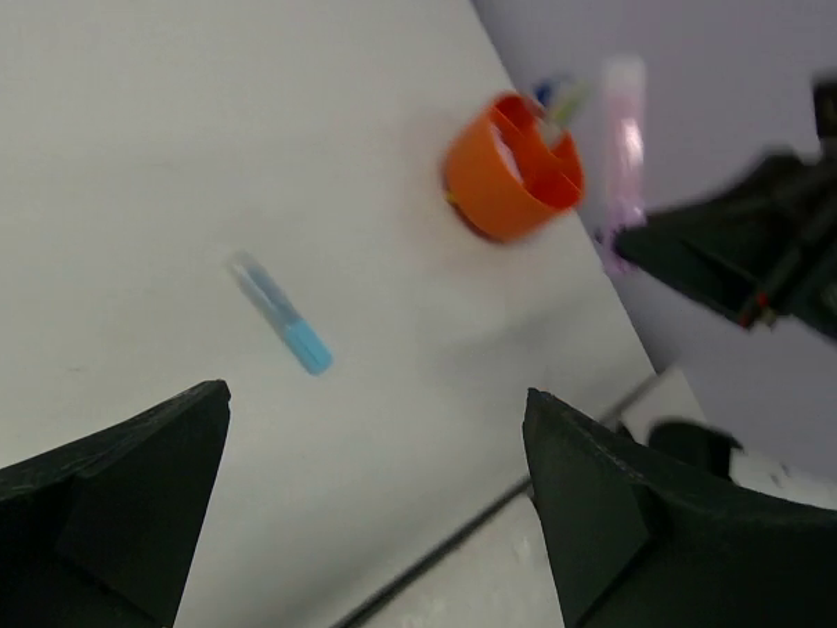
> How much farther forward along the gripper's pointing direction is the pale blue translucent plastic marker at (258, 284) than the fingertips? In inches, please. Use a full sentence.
For the fingertips to be even with the pale blue translucent plastic marker at (258, 284), the arm must advance 9.3 inches.
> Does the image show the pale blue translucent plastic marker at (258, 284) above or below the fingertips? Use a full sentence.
The pale blue translucent plastic marker at (258, 284) appears above the fingertips in the image.
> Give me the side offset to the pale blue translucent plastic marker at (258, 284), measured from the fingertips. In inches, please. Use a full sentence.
The side offset from the fingertips to the pale blue translucent plastic marker at (258, 284) works out to 4.3 inches to the left.
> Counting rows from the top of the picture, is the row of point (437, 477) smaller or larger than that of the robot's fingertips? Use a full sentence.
The row number is larger for point (437, 477).
